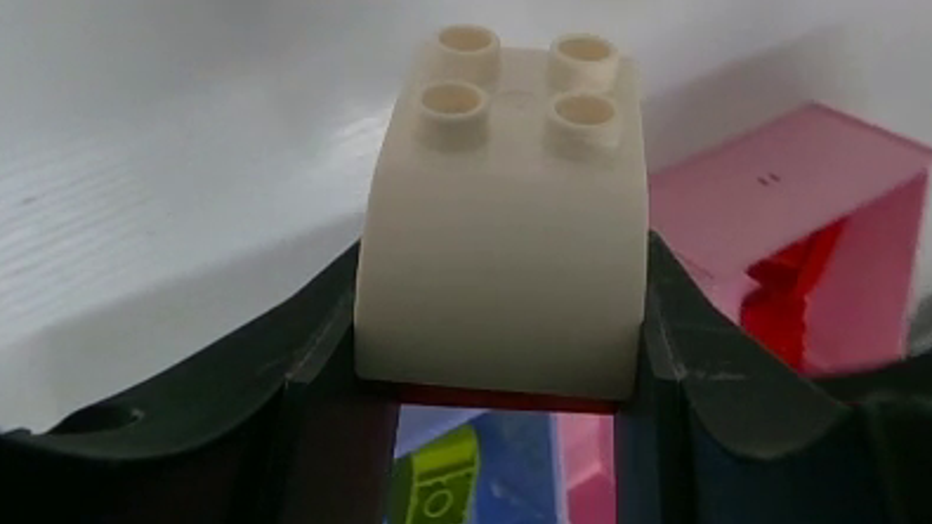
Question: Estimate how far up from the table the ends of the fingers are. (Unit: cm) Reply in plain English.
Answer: I'd estimate 17.1 cm.

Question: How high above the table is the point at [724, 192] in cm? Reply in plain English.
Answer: It's 3.1 cm up.

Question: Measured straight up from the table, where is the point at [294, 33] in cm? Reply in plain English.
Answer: It's 0.0 cm up.

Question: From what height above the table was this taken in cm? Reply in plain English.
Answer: The camera is at 27.7 cm.

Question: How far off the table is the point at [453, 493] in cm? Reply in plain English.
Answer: Its height is 2.5 cm.

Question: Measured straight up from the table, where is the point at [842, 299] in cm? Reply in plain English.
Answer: It's 3.4 cm up.

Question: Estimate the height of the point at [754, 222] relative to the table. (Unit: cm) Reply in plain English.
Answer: Its height is 5.8 cm.

